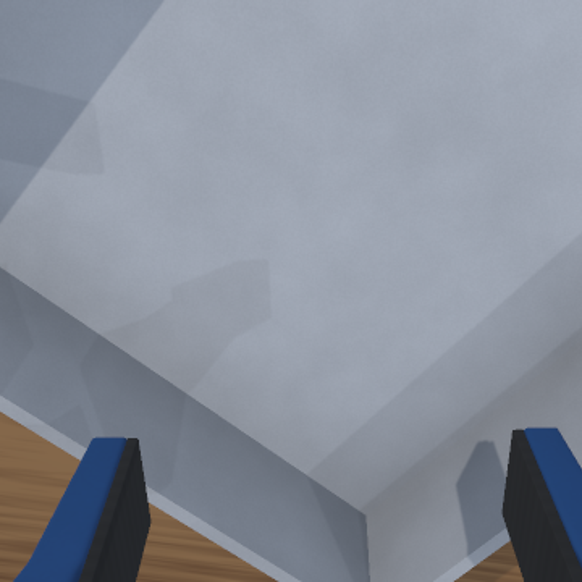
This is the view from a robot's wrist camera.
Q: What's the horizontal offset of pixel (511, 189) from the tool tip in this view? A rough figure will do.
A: 6 centimetres right
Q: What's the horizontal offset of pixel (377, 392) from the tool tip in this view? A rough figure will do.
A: 2 centimetres right
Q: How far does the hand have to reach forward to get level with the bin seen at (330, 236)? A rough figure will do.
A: 12 centimetres
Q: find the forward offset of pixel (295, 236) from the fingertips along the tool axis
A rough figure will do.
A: 12 centimetres
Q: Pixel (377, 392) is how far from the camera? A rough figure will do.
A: 27 centimetres
